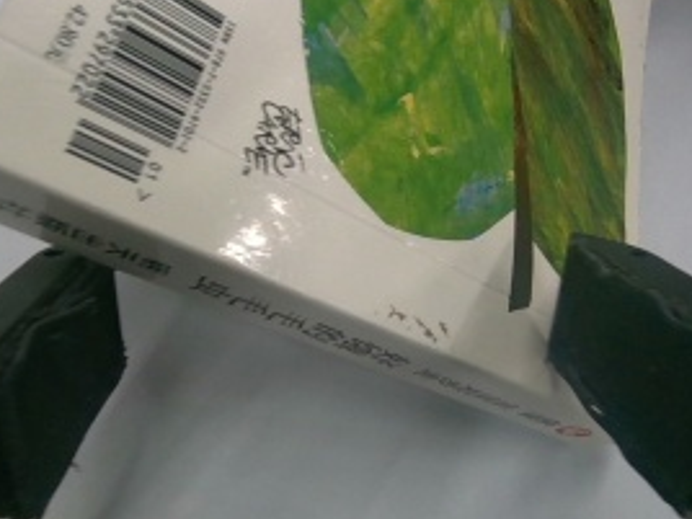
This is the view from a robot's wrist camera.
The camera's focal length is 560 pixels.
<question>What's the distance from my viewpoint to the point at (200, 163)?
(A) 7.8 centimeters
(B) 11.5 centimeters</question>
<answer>A</answer>
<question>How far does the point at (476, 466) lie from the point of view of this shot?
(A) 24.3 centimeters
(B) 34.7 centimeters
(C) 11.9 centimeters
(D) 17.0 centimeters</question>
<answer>C</answer>
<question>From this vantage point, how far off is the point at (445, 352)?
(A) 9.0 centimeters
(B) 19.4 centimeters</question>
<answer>A</answer>
